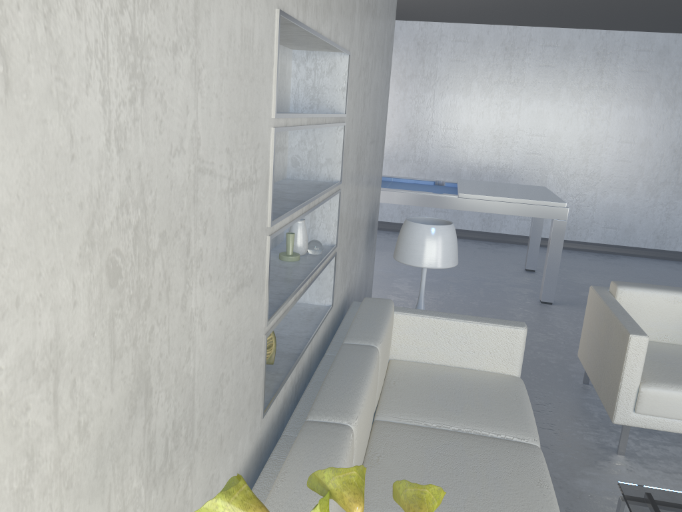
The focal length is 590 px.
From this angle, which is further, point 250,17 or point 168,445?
point 250,17

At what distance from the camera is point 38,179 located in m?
0.59

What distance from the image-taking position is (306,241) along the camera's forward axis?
215 cm

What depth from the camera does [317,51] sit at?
2.18m

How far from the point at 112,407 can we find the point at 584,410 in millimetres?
2933

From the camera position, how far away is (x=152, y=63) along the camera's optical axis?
78 cm

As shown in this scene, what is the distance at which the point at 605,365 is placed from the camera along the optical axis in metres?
2.91

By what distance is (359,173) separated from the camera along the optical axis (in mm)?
2770

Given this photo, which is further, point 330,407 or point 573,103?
point 573,103

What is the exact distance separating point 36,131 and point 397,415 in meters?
1.87

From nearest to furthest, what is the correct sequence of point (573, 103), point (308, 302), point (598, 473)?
point (308, 302) < point (598, 473) < point (573, 103)

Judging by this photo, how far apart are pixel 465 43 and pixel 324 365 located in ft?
18.7

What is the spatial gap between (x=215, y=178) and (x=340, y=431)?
2.67 feet

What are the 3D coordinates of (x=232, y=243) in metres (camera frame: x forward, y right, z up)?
(1.16, -0.21, 0.02)

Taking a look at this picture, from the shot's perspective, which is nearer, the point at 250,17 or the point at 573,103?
the point at 250,17

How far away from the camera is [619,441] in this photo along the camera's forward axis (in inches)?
108

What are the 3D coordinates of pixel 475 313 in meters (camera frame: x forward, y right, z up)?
(4.59, 1.04, -0.44)

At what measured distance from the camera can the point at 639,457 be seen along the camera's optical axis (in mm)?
2737

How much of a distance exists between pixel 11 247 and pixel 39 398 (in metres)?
0.17

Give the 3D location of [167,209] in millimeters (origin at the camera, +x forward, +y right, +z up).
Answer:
(869, -255, 69)

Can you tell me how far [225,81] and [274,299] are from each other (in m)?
0.76

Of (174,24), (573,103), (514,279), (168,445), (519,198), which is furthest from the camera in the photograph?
(573,103)

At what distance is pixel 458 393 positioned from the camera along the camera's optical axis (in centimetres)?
240
